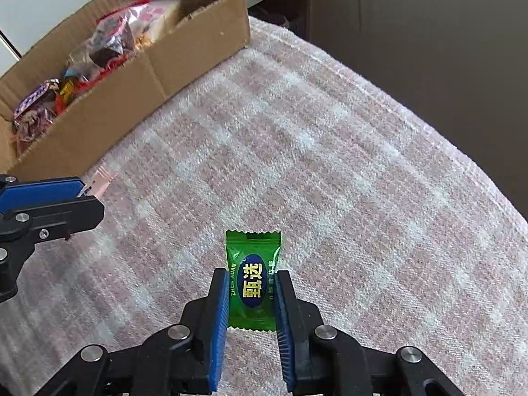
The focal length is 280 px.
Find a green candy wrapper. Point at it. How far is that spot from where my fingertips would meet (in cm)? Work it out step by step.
Where the fingertips would meet: at (250, 284), depth ≈ 12.9 cm
Green candy wrapper: at (252, 255), depth ≈ 12.2 cm
Ahead = object depth - fingertip depth = 12.2 - 12.9 = -0.7 cm
Right of the fingertips ≈ 0.1 cm
Down from the fingertips ≈ -1.5 cm
Distance = √(ahead² + right² + down²) = √((-0.7)² + 0.1² + (-1.5)²) = 1.7 cm
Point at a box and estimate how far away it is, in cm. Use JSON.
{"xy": [214, 29], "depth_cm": 19.0}
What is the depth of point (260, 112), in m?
0.205
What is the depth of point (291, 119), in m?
0.201
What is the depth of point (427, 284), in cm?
15.0
